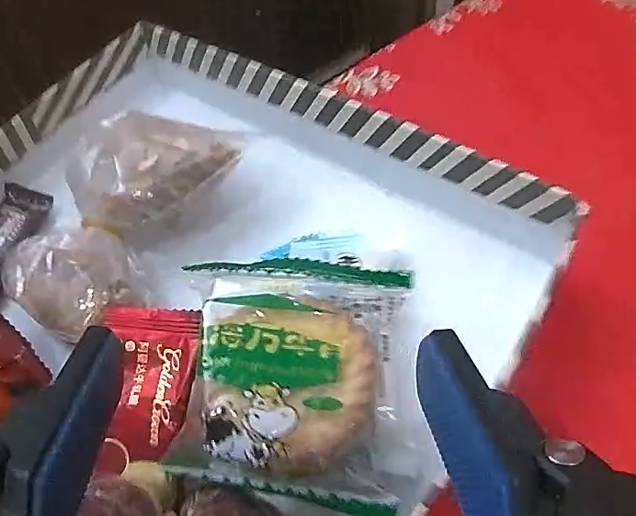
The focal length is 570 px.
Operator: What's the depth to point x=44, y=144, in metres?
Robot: About 0.238 m.
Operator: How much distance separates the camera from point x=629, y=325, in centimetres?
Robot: About 19.2 cm.
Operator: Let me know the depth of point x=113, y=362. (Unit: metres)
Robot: About 0.109 m.
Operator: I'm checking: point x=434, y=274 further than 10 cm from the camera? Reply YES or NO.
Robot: YES.
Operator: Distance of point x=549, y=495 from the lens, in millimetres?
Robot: About 74 mm.
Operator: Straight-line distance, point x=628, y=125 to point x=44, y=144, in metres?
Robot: About 0.286 m.
